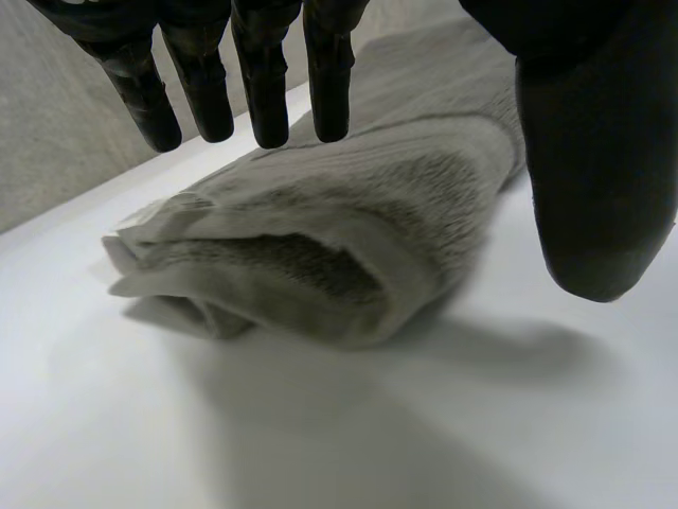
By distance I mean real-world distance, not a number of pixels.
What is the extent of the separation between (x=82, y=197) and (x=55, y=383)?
0.458 meters

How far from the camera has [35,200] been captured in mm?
572

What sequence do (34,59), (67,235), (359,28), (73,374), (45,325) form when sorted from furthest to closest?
(359,28) > (34,59) > (67,235) > (45,325) > (73,374)

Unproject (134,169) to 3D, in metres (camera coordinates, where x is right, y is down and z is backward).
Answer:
(-0.315, -0.136, -0.632)

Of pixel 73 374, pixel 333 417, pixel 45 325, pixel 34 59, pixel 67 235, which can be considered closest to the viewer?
pixel 333 417

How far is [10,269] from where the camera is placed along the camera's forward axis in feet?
1.233

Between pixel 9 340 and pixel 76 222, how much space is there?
0.228 metres

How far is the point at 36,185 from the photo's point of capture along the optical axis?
0.569 meters

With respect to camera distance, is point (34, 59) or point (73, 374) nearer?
point (73, 374)

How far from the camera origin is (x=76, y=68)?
56.7 cm

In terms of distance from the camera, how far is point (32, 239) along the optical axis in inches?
17.74

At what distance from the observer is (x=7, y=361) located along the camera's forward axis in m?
0.229

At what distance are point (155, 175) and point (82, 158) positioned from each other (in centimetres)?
17.2

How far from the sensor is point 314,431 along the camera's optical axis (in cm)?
14.6

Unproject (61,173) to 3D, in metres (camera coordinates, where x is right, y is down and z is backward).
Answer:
(-0.394, -0.120, -0.584)

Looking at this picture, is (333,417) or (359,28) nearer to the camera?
(333,417)

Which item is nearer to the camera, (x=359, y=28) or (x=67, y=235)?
(x=67, y=235)

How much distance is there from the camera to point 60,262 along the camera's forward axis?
0.340 metres

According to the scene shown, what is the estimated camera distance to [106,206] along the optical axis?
459mm

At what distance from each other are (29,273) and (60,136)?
0.319 meters

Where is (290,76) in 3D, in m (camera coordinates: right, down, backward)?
(-0.091, -0.333, -0.762)

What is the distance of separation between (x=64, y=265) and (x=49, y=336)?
0.111 m

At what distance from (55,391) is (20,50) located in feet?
1.785
